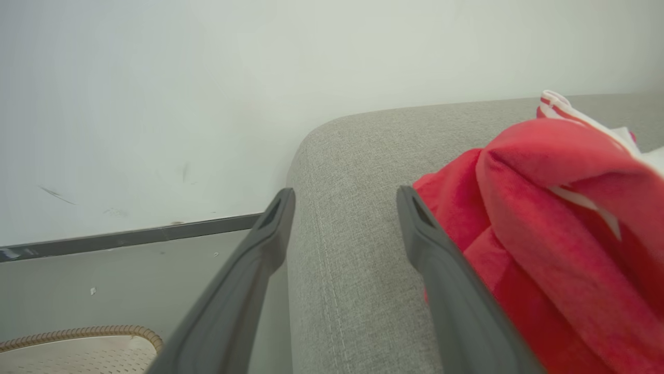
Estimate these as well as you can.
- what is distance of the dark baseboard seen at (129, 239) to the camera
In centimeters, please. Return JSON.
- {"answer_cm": 57.5}
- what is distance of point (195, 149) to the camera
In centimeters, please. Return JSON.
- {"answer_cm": 46.4}
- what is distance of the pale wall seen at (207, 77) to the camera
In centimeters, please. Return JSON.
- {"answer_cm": 38.7}
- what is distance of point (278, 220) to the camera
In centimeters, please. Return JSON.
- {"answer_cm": 8.5}
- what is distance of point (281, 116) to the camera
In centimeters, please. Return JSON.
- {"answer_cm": 44.9}
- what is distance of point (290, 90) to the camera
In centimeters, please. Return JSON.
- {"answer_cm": 42.2}
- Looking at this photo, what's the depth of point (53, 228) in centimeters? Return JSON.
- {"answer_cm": 52.1}
